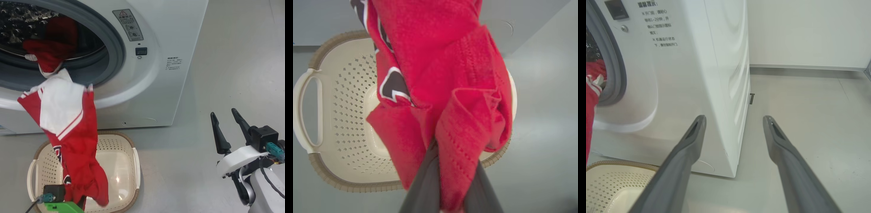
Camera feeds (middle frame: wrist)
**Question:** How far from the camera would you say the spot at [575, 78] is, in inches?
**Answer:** 16.3

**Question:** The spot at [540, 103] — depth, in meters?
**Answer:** 0.377

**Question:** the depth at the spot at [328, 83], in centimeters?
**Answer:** 24.8

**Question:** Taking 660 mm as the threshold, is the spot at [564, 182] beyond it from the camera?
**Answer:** No

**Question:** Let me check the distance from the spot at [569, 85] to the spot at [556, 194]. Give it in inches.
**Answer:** 12.9

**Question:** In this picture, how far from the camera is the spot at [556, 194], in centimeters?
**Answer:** 32.6

